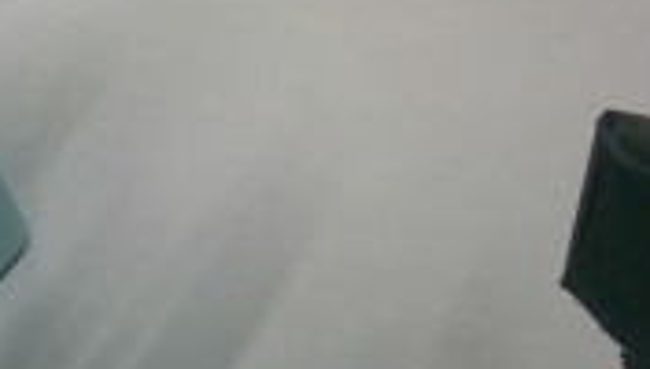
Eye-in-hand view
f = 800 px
1. Less than 0.3 metres from the camera: is that where the spot at (415, 105) is?
[A] No [B] Yes
B
2. What's the z-distance of the spot at (204, 341) from the camera?
[A] 0.085 metres [B] 0.152 metres
B
3. distance camera the spot at (182, 201)
[A] 0.054 metres [B] 0.176 metres [C] 0.098 metres
B
4. So how far is the spot at (182, 201) from the spot at (485, 42)?
[A] 0.028 metres [B] 0.138 metres [C] 0.081 metres [D] 0.047 metres
C
5. How far from the spot at (533, 238) is the spot at (585, 86)?
[A] 0.019 metres [B] 0.064 metres [C] 0.043 metres [D] 0.029 metres
C
6. Give me the depth of the spot at (485, 42).
[A] 0.378 metres [B] 0.054 metres [C] 0.104 metres [D] 0.198 metres
D
